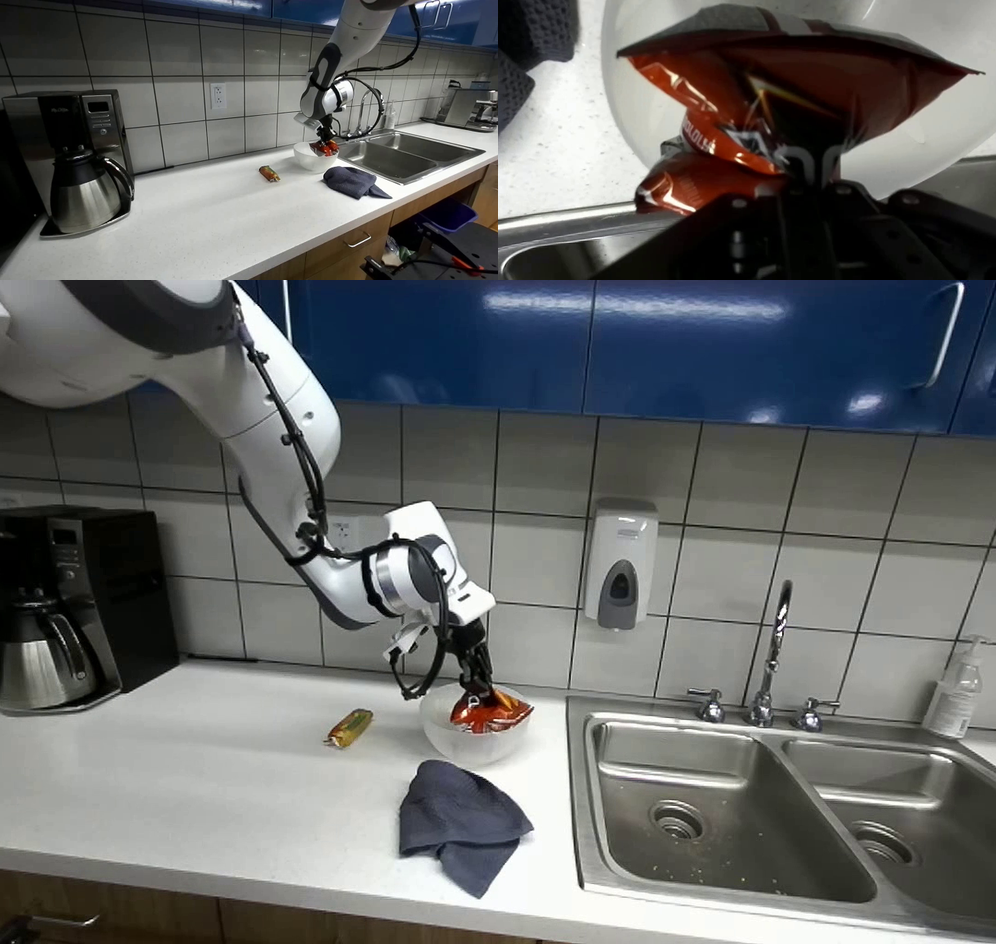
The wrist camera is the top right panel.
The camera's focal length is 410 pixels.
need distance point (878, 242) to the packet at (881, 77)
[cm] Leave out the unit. 5.7
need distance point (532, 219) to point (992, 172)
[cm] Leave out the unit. 38.7
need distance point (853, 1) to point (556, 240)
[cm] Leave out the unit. 28.5
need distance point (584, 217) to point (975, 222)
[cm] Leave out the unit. 28.0
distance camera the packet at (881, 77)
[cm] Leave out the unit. 13.3
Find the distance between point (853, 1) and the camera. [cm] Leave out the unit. 23.0
